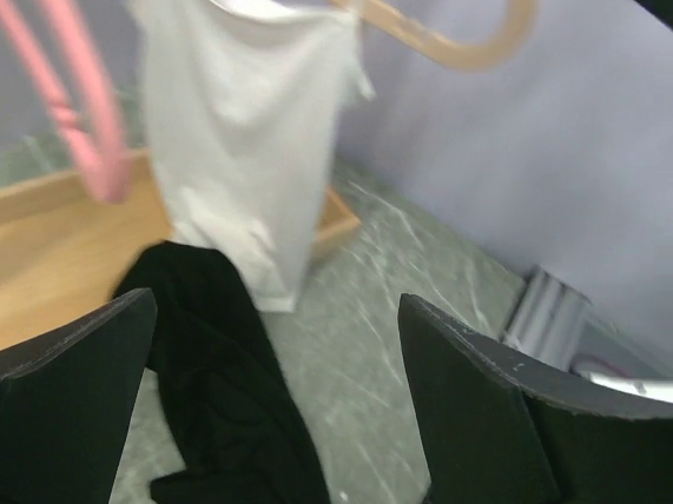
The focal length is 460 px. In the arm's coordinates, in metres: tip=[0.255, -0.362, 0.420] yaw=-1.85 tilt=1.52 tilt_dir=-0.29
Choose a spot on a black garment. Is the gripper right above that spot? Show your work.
Black garment: at (252, 475)
Where the gripper would land: (206, 489)
Offset right in the image ≈ 0.043 m
Offset up in the image ≈ 0.014 m
Image right, in the arm's axes = (cos(yaw), sin(yaw)) = (cos(-1.85), sin(-1.85)) = (-0.276, -0.961)
Image up, in the arm's axes = (-sin(yaw), cos(yaw)) = (0.961, -0.276)
Move = offset right × image right + offset up × image up = 0.043 × (-0.276, -0.961) + 0.014 × (0.961, -0.276) = (0.002, -0.045) m
Goal = tip + move = (0.255, -0.362) + (0.002, -0.045) = (0.257, -0.407) m
Distance to move = √(0.002² + (-0.045)²) = 0.045 m
Lined up (within 0.02 m)? 0.045 ≥ 0.02, so no
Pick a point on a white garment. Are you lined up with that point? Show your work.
White garment: at (250, 77)
Where the gripper would land: (206, 489)
Offset right in the image ≈ -0.014 m, after correcting for the viewing angle (in raw pixels, the point is right of the landing spot)
Offset up in the image ≈ 0.308 m
Image right, in the arm's axes = (cos(yaw), sin(yaw)) = (cos(-1.85), sin(-1.85)) = (-0.276, -0.961)
Image up, in the arm's axes = (-sin(yaw), cos(yaw)) = (0.961, -0.276)
Move = offset right × image right + offset up × image up = -0.014 × (-0.276, -0.961) + 0.308 × (0.961, -0.276) = (0.300, -0.072) m
Goal = tip + move = (0.255, -0.362) + (0.300, -0.072) = (0.555, -0.434) m
Distance to move = √(0.300² + (-0.072)²) = 0.309 m
Lined up (within 0.02 m)? 0.309 ≥ 0.02, so no
